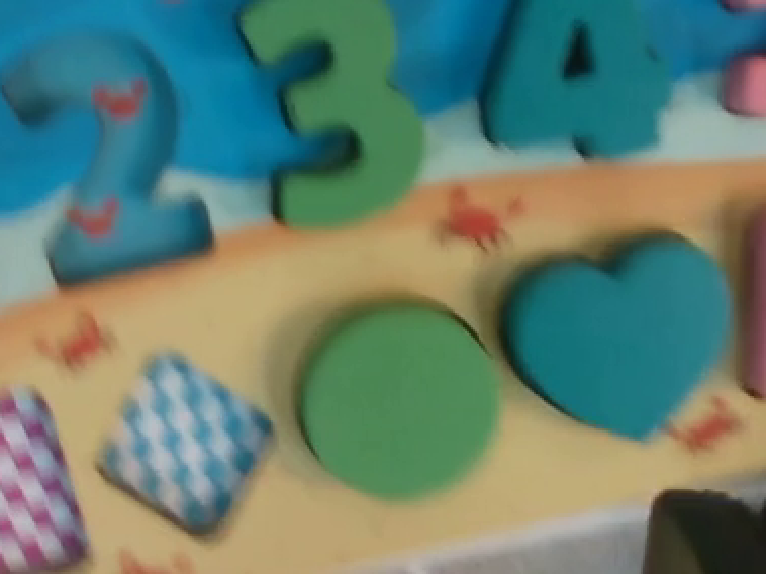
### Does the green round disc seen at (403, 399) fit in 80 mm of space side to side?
yes

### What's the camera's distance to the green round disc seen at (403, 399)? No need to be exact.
21 cm

